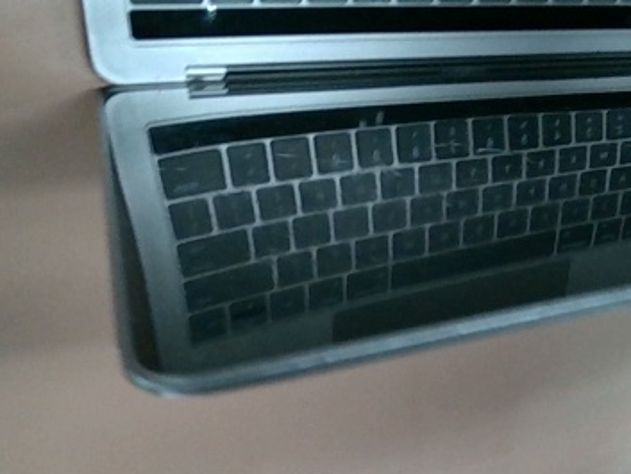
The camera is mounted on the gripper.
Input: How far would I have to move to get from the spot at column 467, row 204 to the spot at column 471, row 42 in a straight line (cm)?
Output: About 15.2cm.
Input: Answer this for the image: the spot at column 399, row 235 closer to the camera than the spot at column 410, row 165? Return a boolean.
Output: True
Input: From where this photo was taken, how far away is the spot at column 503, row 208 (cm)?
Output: About 17.3cm.
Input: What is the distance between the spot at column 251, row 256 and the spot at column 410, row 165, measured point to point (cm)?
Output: About 7.0cm.
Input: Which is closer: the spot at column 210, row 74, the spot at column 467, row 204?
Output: The spot at column 467, row 204.
